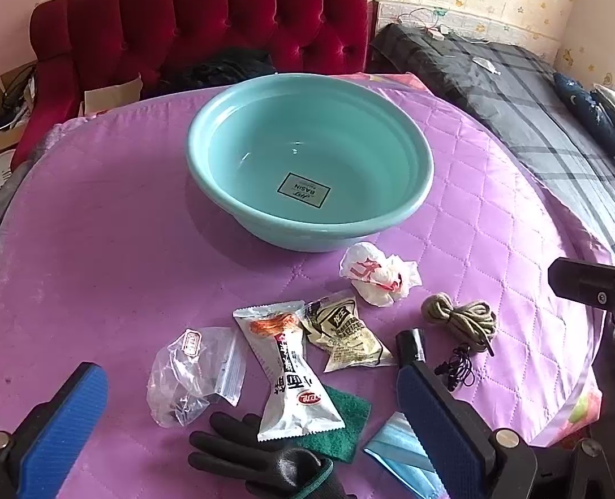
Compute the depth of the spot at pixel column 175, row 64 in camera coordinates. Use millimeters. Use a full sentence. In camera coordinates, the spot at pixel column 175, row 64 has a depth of 1020 millimeters.
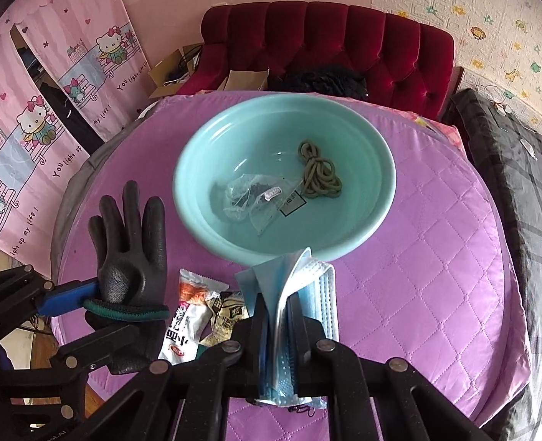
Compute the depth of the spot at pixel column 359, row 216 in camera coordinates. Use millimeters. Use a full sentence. In camera coordinates, the spot at pixel column 359, row 216 has a depth of 263 millimeters.
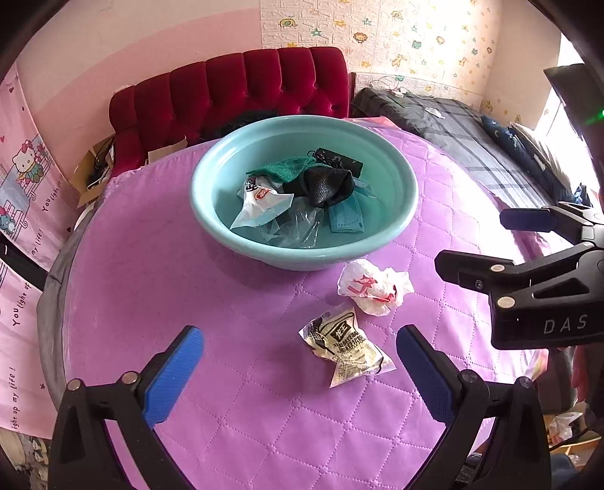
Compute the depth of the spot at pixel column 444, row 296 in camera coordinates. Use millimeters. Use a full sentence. In camera coordinates, the spot at pixel column 444, row 296 has a depth of 258 millimeters.
